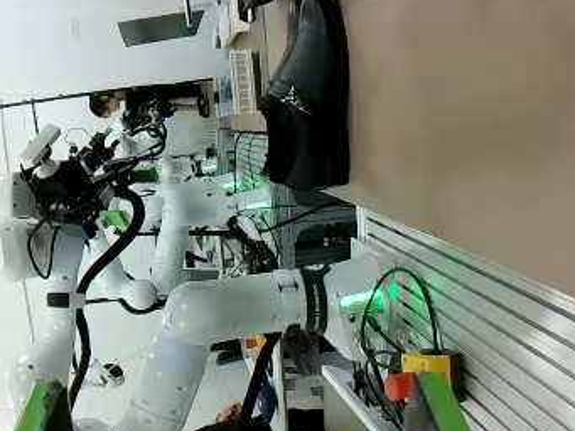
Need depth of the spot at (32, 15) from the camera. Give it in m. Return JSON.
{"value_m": 4.277}
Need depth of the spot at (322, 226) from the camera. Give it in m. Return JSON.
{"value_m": 2.137}
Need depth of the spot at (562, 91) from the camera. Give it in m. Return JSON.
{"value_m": 0.356}
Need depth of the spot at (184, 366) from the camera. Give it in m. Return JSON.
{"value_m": 1.003}
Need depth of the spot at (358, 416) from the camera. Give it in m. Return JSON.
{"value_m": 1.109}
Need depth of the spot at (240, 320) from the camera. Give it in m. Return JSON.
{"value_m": 1.024}
